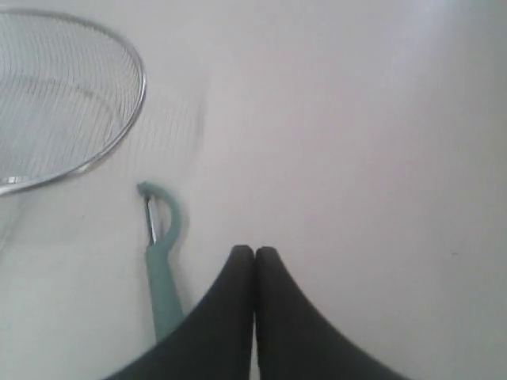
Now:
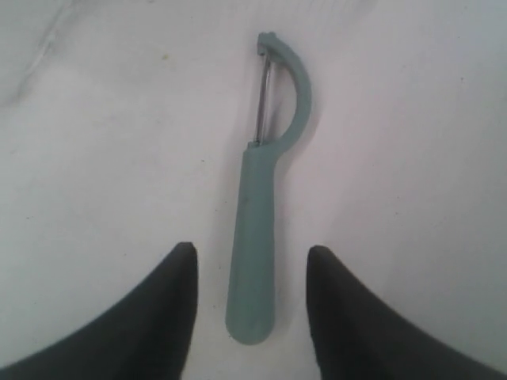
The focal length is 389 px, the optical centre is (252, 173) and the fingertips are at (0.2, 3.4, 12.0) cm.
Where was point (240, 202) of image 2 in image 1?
[149, 284]
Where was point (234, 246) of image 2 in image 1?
[152, 311]
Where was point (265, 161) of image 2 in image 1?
[160, 252]
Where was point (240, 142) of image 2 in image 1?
[142, 249]
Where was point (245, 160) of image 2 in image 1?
[146, 257]
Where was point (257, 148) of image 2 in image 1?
[152, 246]
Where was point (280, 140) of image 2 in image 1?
[166, 237]
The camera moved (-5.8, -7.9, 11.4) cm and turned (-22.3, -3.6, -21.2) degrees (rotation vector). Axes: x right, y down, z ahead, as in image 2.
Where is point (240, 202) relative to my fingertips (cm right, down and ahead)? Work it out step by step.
In image 1: (149, 284)
Lens distortion: small
Without the rotation = (149, 284) rotated by (22.3, 3.6, 21.2) degrees = (171, 94)
Shift in y = 94 - 202 = -108 px
Pixels from centre = 94 - 173 = -79 px
Depth = (focal length * move down - pixels from centre * move ahead) / shift = (389 * (-7.9) - (-79) * 11.4) / (-108) = (-3073.1 - (-900.6)) / (-108) = -2172.5 / (-108) = 20.1 cm
Right of the camera = (x - centre x) * depth / focal length = (240 - 252) * 20.1 / 389 = -0.6 cm
Down from the camera = (y - centre y) * depth / focal length = (202 - 173) * 20.1 / 389 = 1.5 cm
Offset = (right, down, depth) - fingertips = (-0.6, 1.5, 20.1) - (0.2, 3.4, 12.0) = (-0.8, -1.9, 8.1) cm
Between the fingers? no
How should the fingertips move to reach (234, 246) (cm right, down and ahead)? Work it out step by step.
In image 1: (152, 311)
Lens distortion: small
Without the rotation = (152, 311) rotated by (22.3, 3.6, 21.2) degrees = (167, 119)
Shift in y = 119 - 246 = -127 px
Pixels from centre = 119 - 173 = -54 px
Depth = (focal length * move down - pixels from centre * move ahead) / shift = (389 * (-7.9) - (-54) * 11.4) / (-127) = (-3073.1 - (-615.6)) / (-127) = -2457.5 / (-127) = 19.4 cm
Right of the camera = (x - centre x) * depth / focal length = (234 - 252) * 19.4 / 389 = -0.9 cm
Down from the camera = (y - centre y) * depth / focal length = (246 - 173) * 19.4 / 389 = 3.6 cm
Offset = (right, down, depth) - fingertips = (-0.9, 3.6, 19.4) - (0.2, 3.4, 12.0) = (-1.1, 0.2, 7.4) cm
Between the fingers? no
